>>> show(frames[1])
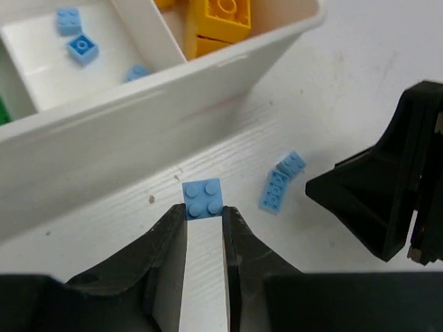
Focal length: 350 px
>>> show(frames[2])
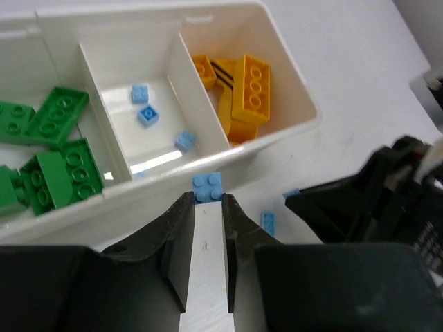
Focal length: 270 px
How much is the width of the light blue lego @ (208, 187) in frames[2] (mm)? Around 15 millimeters
